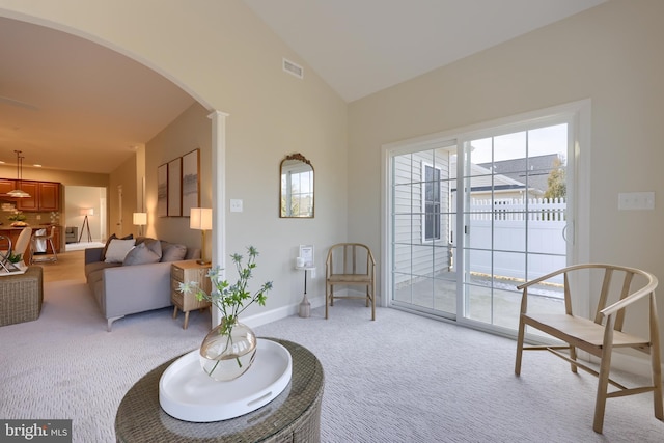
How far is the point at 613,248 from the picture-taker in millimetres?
2229

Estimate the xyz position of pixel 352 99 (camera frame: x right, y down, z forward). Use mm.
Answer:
(291, -1759, 4059)

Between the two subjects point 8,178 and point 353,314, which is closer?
point 353,314

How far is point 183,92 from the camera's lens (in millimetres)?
3943

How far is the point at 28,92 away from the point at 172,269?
3227mm

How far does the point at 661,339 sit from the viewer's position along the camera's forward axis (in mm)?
2076

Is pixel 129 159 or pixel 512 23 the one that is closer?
pixel 512 23

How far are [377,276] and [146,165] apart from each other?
17.9ft

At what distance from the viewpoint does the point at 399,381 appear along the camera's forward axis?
6.78 feet

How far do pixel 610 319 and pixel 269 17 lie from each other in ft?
12.7

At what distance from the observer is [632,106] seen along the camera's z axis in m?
2.13

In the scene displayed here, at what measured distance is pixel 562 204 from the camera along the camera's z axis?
2.49m

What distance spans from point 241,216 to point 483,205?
2.56 metres

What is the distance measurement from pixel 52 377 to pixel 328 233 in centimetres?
291

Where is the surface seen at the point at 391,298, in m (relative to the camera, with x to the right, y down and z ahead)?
(0.80, 1.03, 3.79)

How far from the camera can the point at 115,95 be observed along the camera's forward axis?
13.1 ft

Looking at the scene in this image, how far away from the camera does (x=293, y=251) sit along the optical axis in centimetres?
353

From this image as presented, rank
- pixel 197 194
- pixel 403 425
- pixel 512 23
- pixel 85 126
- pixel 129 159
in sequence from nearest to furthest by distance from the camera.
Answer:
pixel 403 425, pixel 512 23, pixel 197 194, pixel 85 126, pixel 129 159

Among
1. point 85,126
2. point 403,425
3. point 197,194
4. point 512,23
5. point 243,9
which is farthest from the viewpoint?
point 85,126

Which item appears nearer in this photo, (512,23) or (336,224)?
(512,23)

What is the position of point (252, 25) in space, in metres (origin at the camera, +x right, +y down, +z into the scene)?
(-0.87, -2.15, 3.09)

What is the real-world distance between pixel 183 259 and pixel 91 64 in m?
2.49

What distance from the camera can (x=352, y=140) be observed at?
4145 millimetres
